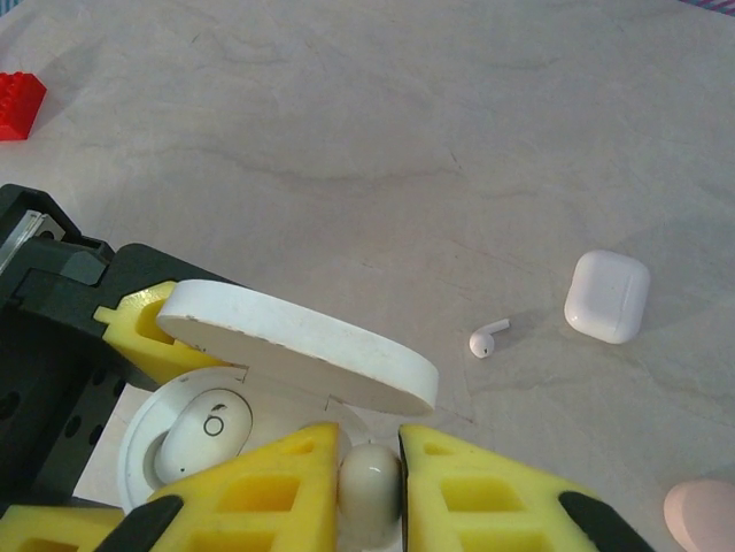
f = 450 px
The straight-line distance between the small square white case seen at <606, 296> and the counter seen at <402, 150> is 18.7 centimeters.
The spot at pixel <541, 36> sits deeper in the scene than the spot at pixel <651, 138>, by 5.5 centimeters.
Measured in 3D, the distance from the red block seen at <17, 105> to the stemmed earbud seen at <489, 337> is 45.6 centimeters.
